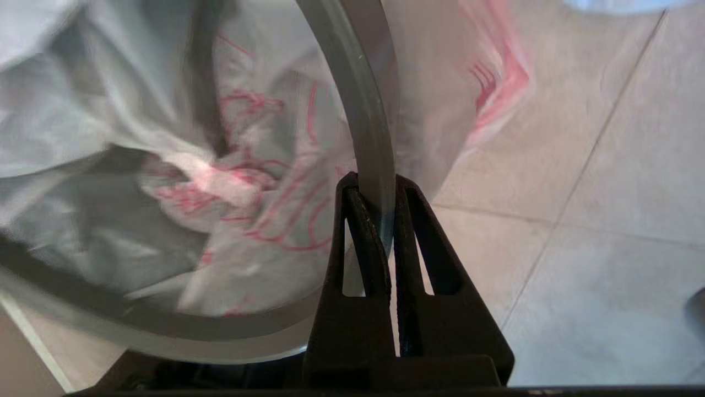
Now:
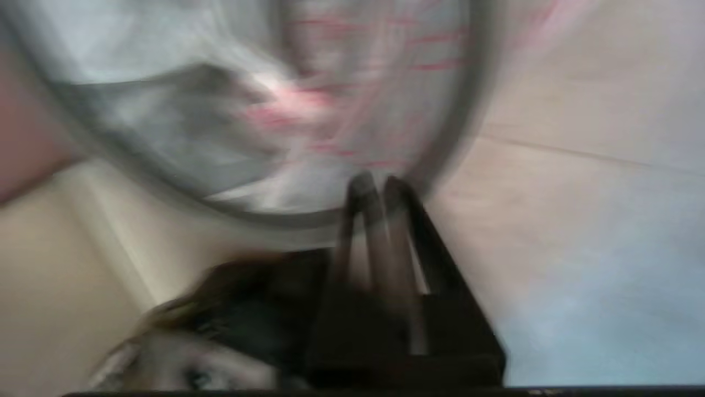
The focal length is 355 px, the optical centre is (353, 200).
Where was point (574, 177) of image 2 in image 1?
[498, 234]
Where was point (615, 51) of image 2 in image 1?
[523, 127]
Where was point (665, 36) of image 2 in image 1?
[561, 117]
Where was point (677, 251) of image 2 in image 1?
[587, 295]
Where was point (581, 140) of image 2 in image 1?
[501, 201]
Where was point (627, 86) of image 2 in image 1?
[535, 156]
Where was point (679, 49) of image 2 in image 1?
[572, 128]
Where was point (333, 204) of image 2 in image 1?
[263, 312]
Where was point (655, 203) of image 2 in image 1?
[566, 255]
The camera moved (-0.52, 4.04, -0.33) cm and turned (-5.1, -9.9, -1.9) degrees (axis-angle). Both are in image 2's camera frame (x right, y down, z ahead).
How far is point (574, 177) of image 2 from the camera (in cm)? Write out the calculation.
Match in image 1: (498, 234)
Lens distortion: small
Without the rotation = (498, 234) rotated by (5.1, 9.9, 1.9) degrees = (574, 210)
Disparity in y = 210 - 177 = 33 px
Pixels from centre = 210 - 200 = 10 px
Depth = (focal length * move down - pixels from centre * move ahead) / disparity = (355 * 4.04 - 10 * (-0.33)) / 33 = (1434.2 - (-3.3)) / 33 = 1437.5 / 33 = 43.6 cm
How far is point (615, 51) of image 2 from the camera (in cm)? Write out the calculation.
Match in image 1: (523, 127)
Lens distortion: small
Without the rotation = (523, 127) rotated by (5.1, 9.9, 1.9) degrees = (615, 91)
Disparity in y = 91 - 51 = 40 px
Pixels from centre = 91 - 200 = -109 px
Depth = (focal length * move down - pixels from centre * move ahead) / disparity = (355 * 4.04 - (-109) * (-0.33)) / 40 = (1434.2 - 35.97) / 40 = 1398.23 / 40 = 35.0 cm
